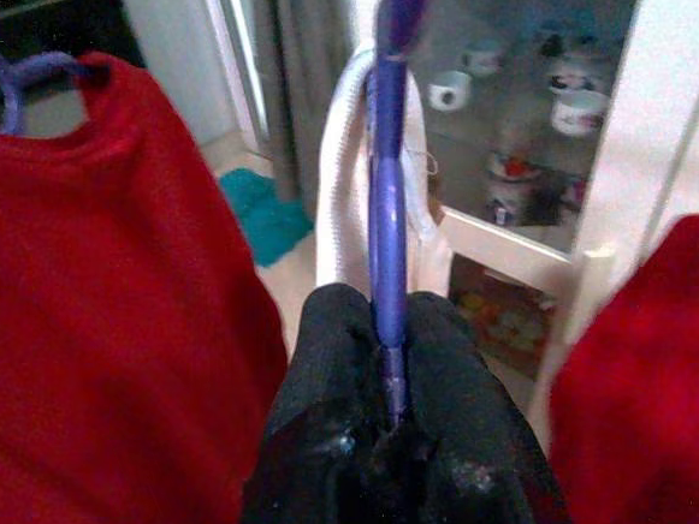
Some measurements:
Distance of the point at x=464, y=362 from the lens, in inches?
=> 2.8 in.
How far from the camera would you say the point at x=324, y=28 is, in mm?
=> 881 mm.
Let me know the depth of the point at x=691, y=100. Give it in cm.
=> 34.6 cm.
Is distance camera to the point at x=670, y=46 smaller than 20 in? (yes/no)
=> Yes.
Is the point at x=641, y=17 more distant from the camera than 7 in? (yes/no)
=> Yes.
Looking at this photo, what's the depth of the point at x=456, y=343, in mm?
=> 76 mm.
